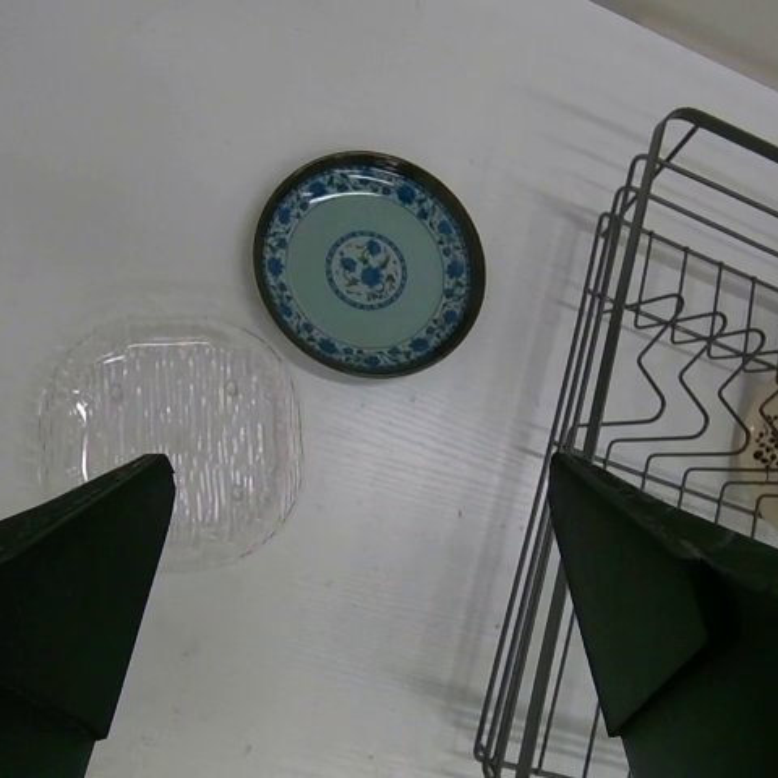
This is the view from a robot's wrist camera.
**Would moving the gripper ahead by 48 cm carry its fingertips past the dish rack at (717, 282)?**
yes

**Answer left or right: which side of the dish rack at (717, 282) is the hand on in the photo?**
left

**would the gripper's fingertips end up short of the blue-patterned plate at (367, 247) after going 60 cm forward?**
no

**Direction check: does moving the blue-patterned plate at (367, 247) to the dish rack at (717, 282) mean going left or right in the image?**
right

